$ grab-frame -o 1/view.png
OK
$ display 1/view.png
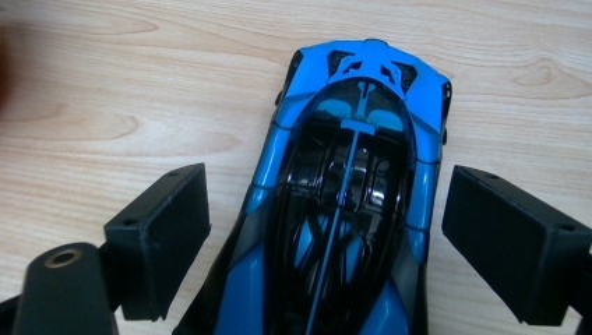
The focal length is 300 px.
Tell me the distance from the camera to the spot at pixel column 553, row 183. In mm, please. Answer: The depth is 128 millimeters.
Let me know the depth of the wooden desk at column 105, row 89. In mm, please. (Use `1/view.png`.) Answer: About 155 millimeters from the camera.
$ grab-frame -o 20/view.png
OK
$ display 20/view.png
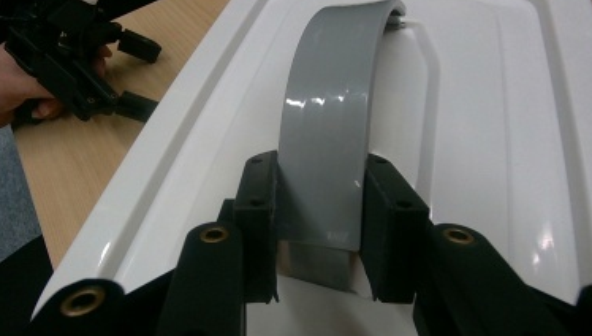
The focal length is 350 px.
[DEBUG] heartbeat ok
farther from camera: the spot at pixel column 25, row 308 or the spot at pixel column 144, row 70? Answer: My answer is the spot at pixel column 144, row 70.
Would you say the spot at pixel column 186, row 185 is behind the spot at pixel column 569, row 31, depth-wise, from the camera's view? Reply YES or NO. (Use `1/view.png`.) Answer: NO
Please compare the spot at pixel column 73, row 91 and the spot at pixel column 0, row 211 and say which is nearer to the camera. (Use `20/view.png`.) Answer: The spot at pixel column 73, row 91, by the look of it.
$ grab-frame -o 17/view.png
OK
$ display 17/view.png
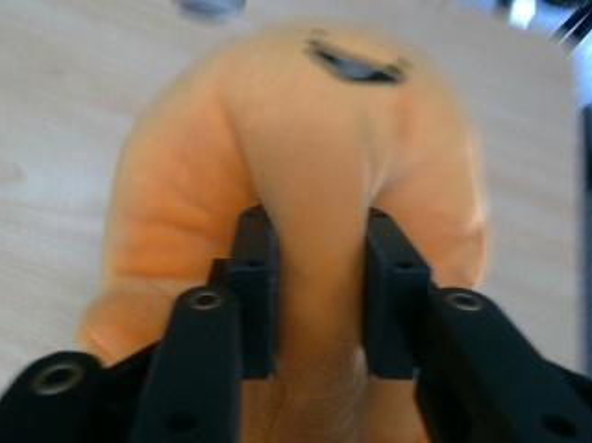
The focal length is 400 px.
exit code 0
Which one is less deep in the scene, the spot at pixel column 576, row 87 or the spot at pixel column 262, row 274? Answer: Closer: the spot at pixel column 262, row 274
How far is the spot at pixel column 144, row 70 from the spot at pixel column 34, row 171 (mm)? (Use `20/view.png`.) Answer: Somewhere around 151 millimeters.
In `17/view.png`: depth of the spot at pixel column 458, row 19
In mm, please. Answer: Roughly 287 millimeters from the viewpoint.
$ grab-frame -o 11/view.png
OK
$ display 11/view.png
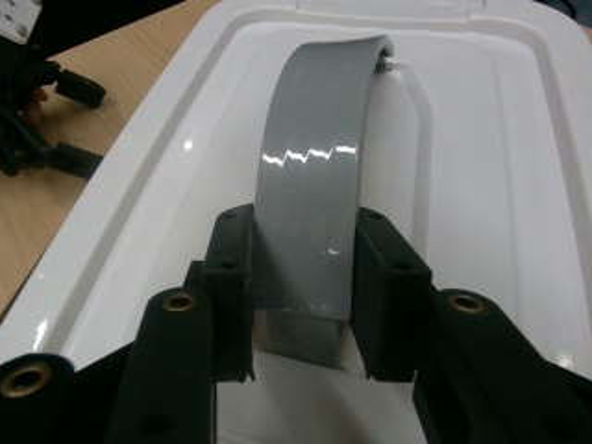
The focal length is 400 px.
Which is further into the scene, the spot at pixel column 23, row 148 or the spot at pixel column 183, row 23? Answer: The spot at pixel column 183, row 23.
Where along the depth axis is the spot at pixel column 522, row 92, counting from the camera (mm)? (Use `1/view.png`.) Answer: It's 147 millimeters away.
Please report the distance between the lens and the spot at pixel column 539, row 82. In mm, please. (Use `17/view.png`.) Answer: The camera is 271 millimeters from the spot at pixel column 539, row 82.
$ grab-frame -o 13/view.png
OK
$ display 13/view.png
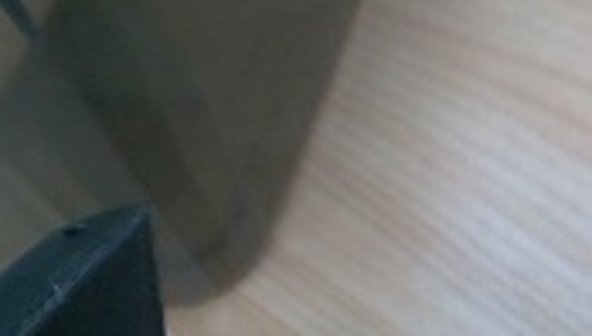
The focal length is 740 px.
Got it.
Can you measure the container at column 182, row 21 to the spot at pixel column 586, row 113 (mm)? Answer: It's about 123 millimeters.
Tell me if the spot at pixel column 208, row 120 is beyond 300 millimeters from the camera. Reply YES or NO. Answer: NO
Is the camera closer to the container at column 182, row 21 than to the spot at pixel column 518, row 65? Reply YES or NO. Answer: YES
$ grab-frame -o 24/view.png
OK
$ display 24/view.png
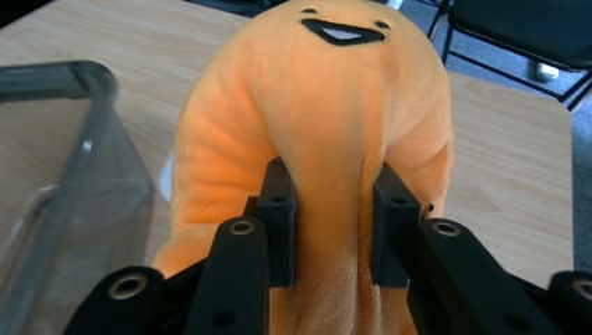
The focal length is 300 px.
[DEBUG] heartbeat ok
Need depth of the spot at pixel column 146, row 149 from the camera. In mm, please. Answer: It's about 336 millimeters away.
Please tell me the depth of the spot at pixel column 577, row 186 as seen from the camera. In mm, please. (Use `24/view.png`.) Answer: It's roughly 978 millimeters from the lens.
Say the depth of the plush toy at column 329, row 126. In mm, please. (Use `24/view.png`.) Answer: I'd say 88 millimeters.
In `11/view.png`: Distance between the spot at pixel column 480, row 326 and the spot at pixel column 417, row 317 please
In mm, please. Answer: Roughly 12 millimeters in a straight line.
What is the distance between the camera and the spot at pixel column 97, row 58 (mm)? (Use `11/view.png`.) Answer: Maybe 426 millimeters.
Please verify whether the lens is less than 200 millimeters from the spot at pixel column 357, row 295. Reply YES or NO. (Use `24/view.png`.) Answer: YES
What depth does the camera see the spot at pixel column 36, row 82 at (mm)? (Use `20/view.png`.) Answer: Approximately 281 millimeters.
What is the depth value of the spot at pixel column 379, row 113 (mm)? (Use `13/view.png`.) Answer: About 236 millimeters from the camera.
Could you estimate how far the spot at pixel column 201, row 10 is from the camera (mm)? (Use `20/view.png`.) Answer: About 436 millimeters.
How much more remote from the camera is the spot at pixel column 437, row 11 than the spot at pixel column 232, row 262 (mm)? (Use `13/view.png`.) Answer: Looks like 55 millimeters.
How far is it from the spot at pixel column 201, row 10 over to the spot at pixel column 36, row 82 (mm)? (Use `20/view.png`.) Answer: I'd say 226 millimeters.
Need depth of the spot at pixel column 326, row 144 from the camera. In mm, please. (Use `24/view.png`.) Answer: I'd estimate 88 millimeters.
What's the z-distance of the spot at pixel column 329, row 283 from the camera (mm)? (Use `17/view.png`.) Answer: Close to 105 millimeters.
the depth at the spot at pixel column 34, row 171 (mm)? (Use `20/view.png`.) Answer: Roughly 300 millimeters.
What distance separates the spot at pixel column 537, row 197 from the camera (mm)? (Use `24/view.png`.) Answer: 292 millimeters.
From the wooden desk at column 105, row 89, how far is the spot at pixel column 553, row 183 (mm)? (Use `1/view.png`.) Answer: 214 millimeters or so.
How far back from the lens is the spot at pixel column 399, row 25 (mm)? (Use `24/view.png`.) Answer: Around 110 millimeters.
